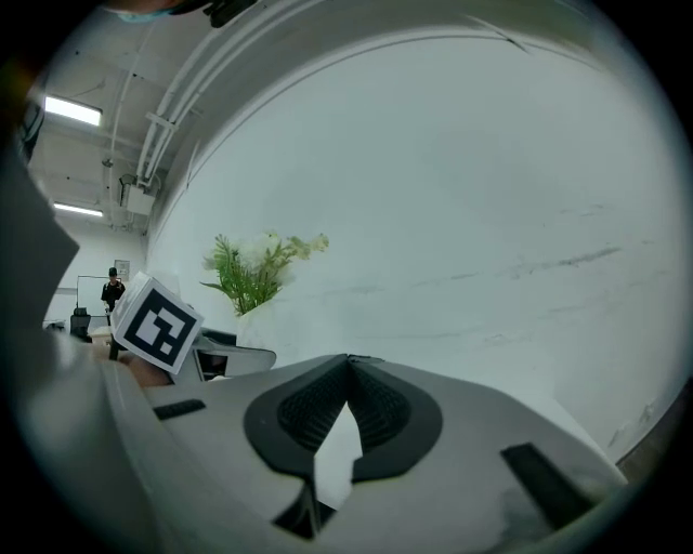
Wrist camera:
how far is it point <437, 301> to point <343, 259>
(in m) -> Roughly 0.241 m
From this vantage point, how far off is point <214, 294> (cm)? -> Roughly 67.3 cm
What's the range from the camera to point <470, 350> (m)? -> Roughly 0.278 m
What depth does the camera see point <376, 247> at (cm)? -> Roughly 38.1 cm
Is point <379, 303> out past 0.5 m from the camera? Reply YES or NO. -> NO
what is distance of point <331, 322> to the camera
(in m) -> Roughly 0.408 m
